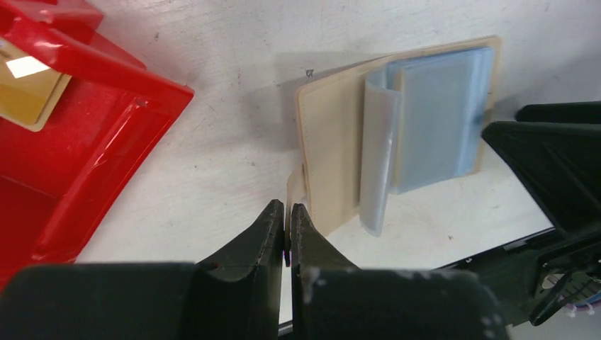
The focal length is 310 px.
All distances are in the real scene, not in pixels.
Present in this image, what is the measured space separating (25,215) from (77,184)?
0.053 metres

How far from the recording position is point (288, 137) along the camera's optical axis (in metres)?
0.205

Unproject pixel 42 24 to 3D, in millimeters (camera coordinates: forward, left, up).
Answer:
(86, 72, 42)

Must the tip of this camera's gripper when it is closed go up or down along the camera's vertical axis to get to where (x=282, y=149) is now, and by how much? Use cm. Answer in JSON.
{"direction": "up", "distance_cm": 3.3}

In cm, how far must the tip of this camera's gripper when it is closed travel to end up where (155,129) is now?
7.3

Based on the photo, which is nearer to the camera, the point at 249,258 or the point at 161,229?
the point at 249,258

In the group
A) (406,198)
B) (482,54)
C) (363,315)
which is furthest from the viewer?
(406,198)

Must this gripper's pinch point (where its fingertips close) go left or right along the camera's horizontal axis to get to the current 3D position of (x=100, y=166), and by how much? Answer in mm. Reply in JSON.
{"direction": "left", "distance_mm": 85}

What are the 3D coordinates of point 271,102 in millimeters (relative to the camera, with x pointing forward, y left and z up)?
(190, 17, 44)

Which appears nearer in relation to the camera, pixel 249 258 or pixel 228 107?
pixel 249 258

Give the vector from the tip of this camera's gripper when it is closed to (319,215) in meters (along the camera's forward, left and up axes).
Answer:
(0.080, -0.021, -0.014)

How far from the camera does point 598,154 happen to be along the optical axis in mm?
161

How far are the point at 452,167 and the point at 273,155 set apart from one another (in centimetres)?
14.6

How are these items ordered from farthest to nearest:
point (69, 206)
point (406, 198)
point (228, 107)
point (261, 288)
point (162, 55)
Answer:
point (406, 198) > point (228, 107) > point (162, 55) > point (69, 206) > point (261, 288)

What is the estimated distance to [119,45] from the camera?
0.516 feet

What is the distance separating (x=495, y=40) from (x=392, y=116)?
99 millimetres

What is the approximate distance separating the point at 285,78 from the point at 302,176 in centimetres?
6.9

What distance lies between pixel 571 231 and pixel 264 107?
0.627ft

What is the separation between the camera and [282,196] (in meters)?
0.226

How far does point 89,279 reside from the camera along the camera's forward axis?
32mm

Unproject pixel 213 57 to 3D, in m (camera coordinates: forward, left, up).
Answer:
(0.171, 0.048, 0.065)

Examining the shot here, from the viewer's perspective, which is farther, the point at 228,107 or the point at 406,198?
the point at 406,198

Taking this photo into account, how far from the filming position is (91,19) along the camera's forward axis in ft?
0.438

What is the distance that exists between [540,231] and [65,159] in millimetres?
425

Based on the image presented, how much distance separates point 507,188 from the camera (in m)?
0.278

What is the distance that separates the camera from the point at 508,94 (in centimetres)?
22.9

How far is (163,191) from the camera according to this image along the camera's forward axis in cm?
20.3
